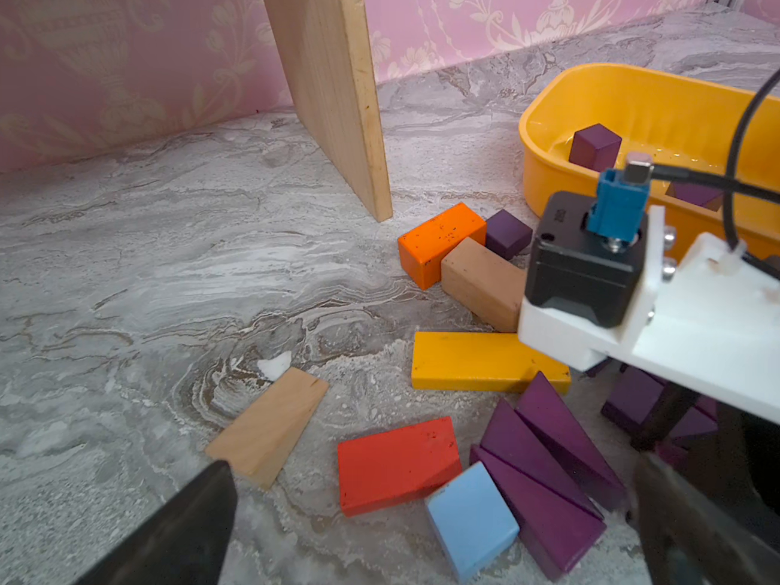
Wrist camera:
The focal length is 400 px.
Is the arm lined up on the brick at (428,242), give or take 2in? Yes
distance gripper fingertips→the blue block at (468,511)? [inches] Roughly is fine. 4
Within 2in, is the end effector aimed at the red block at (400,464)? No
In this image, is the yellow block at (460,361) less than 2in from the tips of the fingers? No
How much more forward travel do the fingers need to be level with the red block at (400,464)? [inches] Roughly is fine. 3
